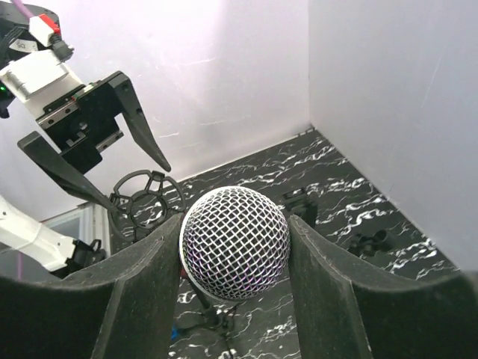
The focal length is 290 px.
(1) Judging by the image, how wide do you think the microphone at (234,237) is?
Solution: 4.8 cm
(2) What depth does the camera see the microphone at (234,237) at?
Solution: 11.8 cm
